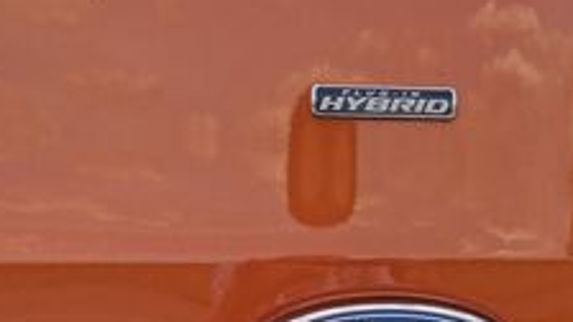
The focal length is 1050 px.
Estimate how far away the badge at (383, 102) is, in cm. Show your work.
Edges: (310, 101), (457, 105)
Physical span ~ 8.8 cm
Apparent span = sqrt((457 - 310)**2 + (105 - 101)**2) = 147 px
Distance = focal length * physical span / apparent span = 1050 * 8.8 / 147 = 62.9 cm
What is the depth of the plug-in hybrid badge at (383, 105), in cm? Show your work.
Edges: (310, 101), (456, 105)
Physical span ~ 8.8 cm
Apparent span = sqrt((456 - 310)**2 + (105 - 101)**2) = 146 px
Distance = focal length * physical span / apparent span = 1050 * 8.8 / 146 = 63.3 cm
